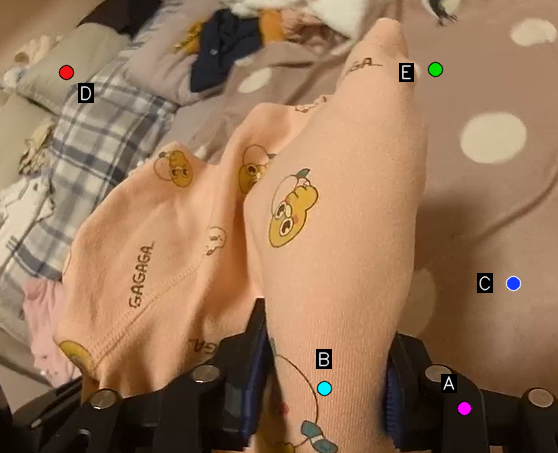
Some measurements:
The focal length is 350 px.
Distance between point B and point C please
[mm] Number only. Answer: 191
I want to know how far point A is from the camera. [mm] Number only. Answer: 60
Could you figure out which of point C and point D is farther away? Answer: point D
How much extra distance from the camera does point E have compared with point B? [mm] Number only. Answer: 290
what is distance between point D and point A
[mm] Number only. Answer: 1336
